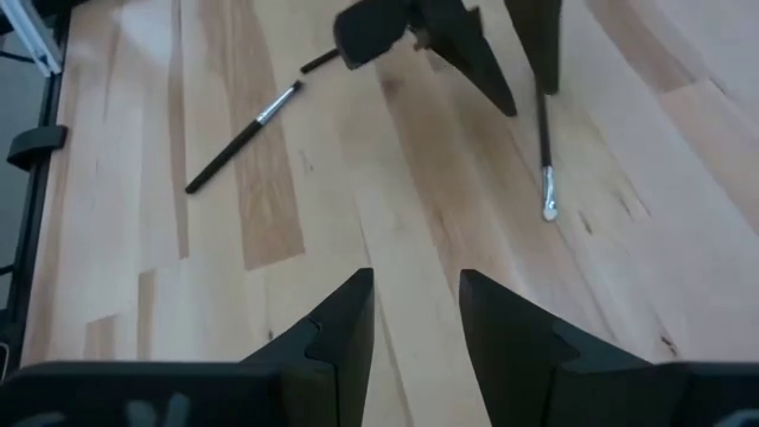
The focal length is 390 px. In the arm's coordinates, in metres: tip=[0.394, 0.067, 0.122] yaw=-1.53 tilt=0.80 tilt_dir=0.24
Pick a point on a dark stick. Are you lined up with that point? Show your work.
Dark stick: pixel (249, 132)
Spot straight below the gripper: (443, 335)
Error right in the picture ≈ -0.147 m
Error up in the picture ≈ 0.161 m
Picture right, in the arm's axes = (cos(yaw), sin(yaw)) = (cos(-1.53), sin(-1.53)) = (0.041, -0.999)
Picture up, in the arm's axes = (-sin(yaw), cos(yaw)) = (0.999, 0.041)
Move = error right × picture right + error up × picture up = -0.147 × (0.041, -0.999) + 0.161 × (0.999, 0.041) = (0.155, 0.153) m
New position = tip + move = (0.394, 0.067) + (0.155, 0.153) = (0.549, 0.220) m
Length of the move = √(0.155² + 0.153²) = 0.218 m
Lined up (within 0.02 m)? 0.218 ≥ 0.02, so no
